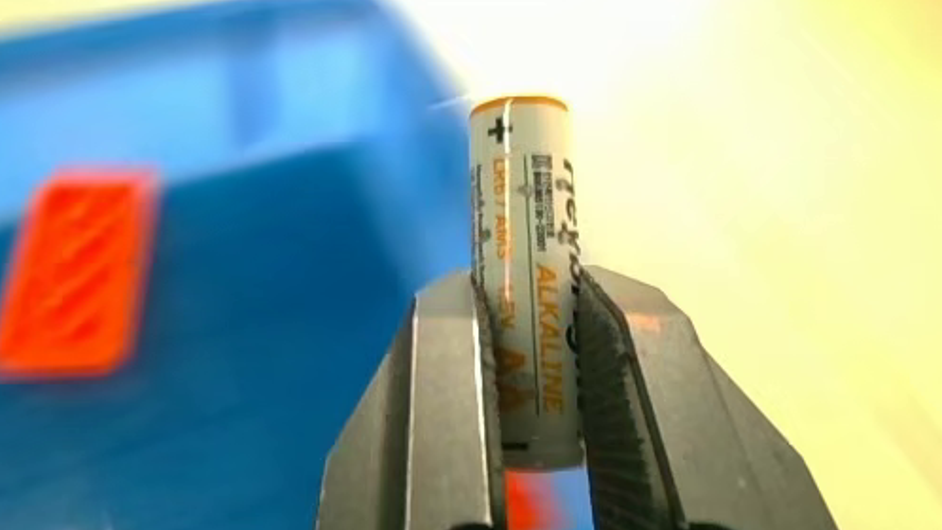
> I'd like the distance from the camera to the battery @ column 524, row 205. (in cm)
9.5 centimetres
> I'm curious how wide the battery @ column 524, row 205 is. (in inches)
0.5 inches
